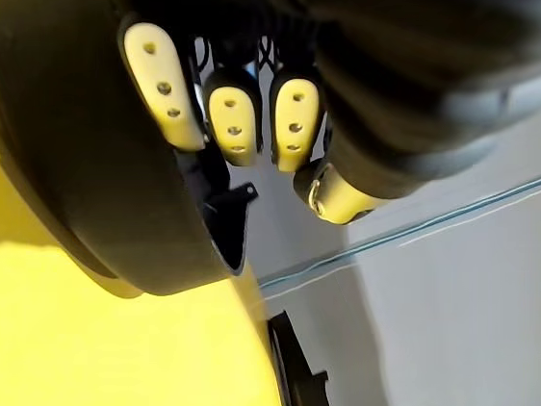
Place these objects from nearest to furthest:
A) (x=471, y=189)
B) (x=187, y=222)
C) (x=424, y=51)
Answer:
1. (x=424, y=51)
2. (x=187, y=222)
3. (x=471, y=189)

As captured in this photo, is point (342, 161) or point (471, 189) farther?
point (471, 189)

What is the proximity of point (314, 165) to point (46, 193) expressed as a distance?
8.2cm

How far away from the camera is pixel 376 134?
6.4cm

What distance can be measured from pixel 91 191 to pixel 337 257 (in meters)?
0.81

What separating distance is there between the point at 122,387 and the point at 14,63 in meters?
0.11

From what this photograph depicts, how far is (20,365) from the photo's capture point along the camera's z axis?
0.252ft

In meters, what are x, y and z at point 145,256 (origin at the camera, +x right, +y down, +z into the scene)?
(-0.045, 0.019, 0.106)

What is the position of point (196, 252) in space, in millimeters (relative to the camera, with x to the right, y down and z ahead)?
(-28, 19, 111)

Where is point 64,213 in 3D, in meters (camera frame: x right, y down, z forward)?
(-0.061, 0.003, 0.088)

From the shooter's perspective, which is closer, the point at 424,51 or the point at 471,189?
the point at 424,51

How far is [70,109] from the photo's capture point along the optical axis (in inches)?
3.11

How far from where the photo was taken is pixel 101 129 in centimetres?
8.1

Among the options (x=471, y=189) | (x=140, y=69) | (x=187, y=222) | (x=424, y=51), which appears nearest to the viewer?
(x=424, y=51)

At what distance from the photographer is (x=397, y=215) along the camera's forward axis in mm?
828

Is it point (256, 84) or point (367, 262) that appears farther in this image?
point (367, 262)

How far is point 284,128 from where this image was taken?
0.09m

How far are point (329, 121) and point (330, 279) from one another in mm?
825

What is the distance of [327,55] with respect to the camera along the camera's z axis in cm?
6.2

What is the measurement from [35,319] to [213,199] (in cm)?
9.8

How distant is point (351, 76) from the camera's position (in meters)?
0.06

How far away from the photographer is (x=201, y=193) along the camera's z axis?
0.522 ft

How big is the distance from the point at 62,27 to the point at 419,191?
885mm
